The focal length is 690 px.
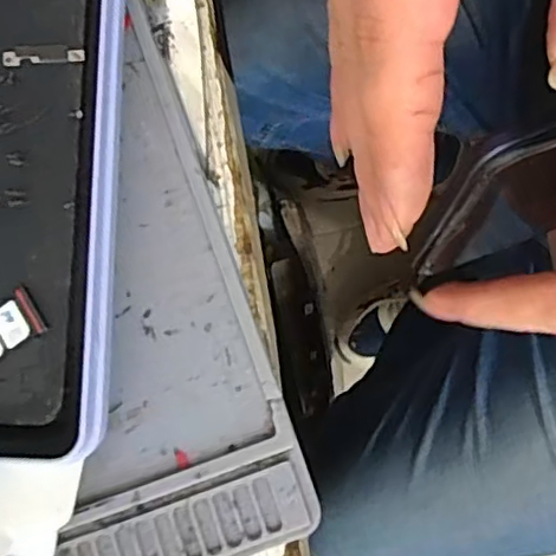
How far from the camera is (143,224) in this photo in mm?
231

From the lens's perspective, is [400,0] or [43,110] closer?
[400,0]

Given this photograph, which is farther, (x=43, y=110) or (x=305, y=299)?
(x=305, y=299)

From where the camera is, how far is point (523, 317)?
0.218 metres

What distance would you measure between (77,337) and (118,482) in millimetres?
49

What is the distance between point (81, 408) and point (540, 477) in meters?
0.331

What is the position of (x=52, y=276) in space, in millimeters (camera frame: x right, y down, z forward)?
(-71, -1, 218)

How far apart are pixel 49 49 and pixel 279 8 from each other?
306mm

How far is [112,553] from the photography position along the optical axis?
232 mm

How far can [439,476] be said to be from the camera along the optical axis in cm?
47.8

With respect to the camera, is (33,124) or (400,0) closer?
(400,0)

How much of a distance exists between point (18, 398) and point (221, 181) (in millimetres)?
93

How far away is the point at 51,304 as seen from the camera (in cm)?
21.8

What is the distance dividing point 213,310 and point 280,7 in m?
0.334

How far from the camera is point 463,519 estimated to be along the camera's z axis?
47.7 centimetres

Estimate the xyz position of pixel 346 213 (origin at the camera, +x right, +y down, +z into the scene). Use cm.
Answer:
(9.7, -9.5, 98.3)

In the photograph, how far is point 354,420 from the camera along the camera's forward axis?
554 mm

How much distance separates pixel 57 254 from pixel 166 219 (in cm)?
3.6

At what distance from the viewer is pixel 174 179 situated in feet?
0.755

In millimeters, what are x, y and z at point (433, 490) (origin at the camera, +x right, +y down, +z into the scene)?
(103, 139, 480)

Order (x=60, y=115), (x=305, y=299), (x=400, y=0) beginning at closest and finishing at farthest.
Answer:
1. (x=400, y=0)
2. (x=60, y=115)
3. (x=305, y=299)

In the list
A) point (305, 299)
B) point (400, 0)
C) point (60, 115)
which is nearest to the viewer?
point (400, 0)

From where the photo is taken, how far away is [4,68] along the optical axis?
0.221m
